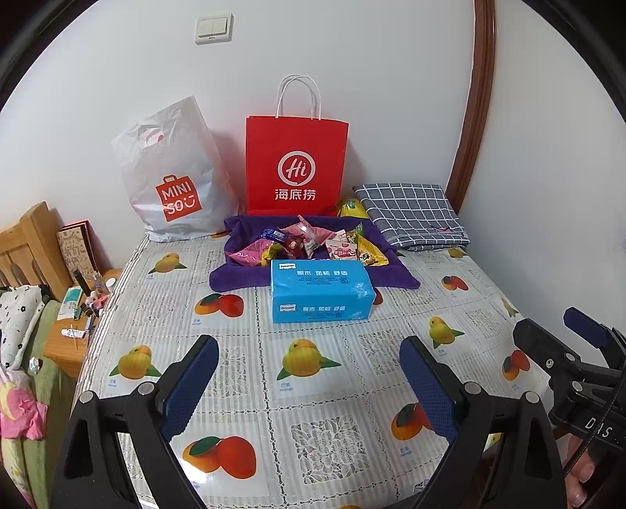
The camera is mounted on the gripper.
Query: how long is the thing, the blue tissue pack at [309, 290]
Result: about 15.3 cm
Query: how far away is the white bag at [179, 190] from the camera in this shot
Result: about 44.6 cm
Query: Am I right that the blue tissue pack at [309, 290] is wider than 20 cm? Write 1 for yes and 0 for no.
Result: 0
